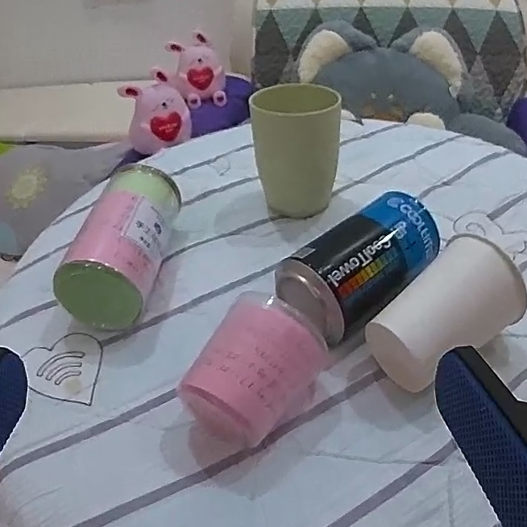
In an upside-down mirrored copy of this picture, flipped only top to bottom, which half holds the pink-green can at (116, 256): left or right? Return JSON.
Answer: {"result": "left"}
If the image were flipped left-to-right, on which side of the white paper cup at (446, 313) would the pink cup at (255, 377) be, left or right? Return JSON.
Answer: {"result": "right"}
For a person standing opposite the camera and facing it, which side of the blue-black can at (358, 268) is the white paper cup at (446, 313) on from their point of view, right or left? Return JSON.
Answer: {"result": "left"}
Suppose the robot wants the pink-green can at (116, 256) to leave its view as fast as possible. Should it rotate the camera right or left? Return JSON.
Answer: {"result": "right"}
